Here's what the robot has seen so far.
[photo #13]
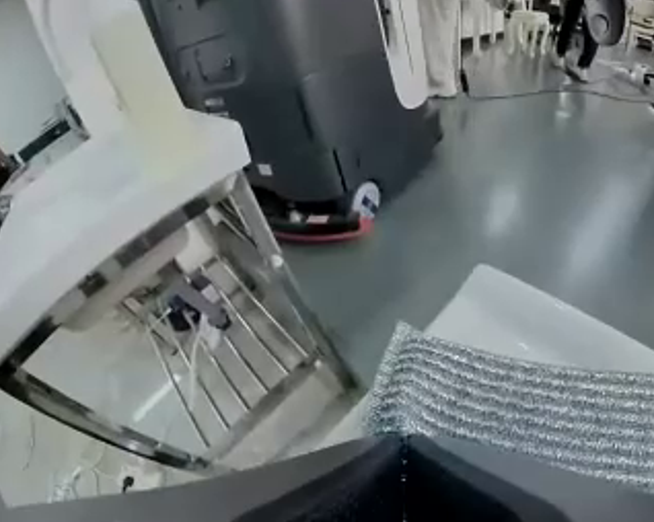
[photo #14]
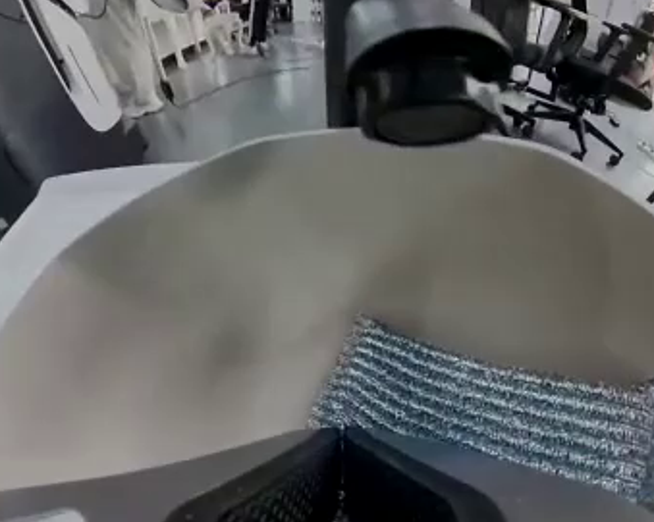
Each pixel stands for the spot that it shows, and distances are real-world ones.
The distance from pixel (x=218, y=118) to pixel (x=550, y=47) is 1686mm.
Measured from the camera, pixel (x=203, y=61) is 2716mm away.
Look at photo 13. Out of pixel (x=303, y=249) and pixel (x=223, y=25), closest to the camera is pixel (x=223, y=25).
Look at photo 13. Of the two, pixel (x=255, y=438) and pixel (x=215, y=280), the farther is pixel (x=215, y=280).
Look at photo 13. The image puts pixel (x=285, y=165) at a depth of 844mm.
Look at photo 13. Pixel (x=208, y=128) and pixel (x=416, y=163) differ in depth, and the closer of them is pixel (x=208, y=128).
